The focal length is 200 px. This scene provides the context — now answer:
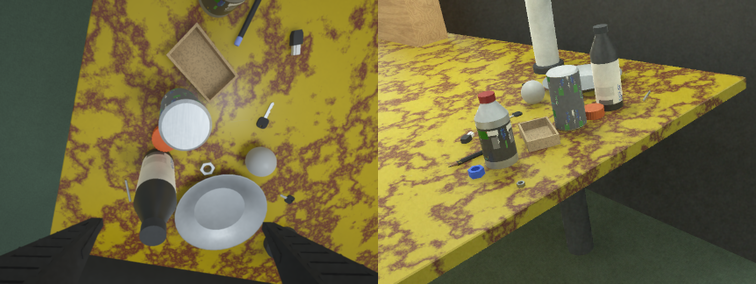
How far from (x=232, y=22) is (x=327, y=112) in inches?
9.93

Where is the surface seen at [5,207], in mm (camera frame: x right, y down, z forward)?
(-1015, 359, 1090)

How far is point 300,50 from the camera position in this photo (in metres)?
0.337

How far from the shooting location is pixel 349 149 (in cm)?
42.4

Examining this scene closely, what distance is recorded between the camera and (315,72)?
354mm

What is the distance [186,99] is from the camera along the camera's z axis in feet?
0.749

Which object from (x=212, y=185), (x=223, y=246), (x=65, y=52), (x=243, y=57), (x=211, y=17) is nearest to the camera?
(x=211, y=17)

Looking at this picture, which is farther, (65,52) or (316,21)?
(65,52)

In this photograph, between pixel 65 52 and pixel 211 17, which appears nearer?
pixel 211 17

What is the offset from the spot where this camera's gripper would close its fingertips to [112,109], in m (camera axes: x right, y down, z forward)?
(-0.129, -0.093, 0.248)

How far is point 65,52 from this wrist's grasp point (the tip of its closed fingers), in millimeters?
1022

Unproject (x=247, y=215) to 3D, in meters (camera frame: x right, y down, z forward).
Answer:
(0.135, 0.167, 0.450)

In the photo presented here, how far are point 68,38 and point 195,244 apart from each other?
936 mm

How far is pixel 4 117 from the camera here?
921 mm

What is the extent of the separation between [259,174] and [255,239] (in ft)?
0.750

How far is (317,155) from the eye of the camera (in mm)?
421

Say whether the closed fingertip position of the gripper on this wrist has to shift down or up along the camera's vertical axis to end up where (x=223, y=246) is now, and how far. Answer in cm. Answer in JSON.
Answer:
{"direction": "down", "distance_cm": 20.7}

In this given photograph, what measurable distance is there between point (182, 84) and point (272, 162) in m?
0.209

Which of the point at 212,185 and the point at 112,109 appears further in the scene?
the point at 212,185

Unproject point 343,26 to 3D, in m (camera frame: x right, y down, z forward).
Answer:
(0.259, -0.193, 0.331)

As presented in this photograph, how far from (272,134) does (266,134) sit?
0.036 ft

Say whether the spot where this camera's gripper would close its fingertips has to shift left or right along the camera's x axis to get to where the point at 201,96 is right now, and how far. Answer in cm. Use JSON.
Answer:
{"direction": "right", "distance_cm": 2.4}

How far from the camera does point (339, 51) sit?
13.60 inches

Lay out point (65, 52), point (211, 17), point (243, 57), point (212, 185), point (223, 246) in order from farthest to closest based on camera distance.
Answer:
1. point (65, 52)
2. point (223, 246)
3. point (212, 185)
4. point (243, 57)
5. point (211, 17)

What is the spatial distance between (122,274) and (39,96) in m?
0.840

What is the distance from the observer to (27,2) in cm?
77.7

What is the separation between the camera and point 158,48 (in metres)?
0.313
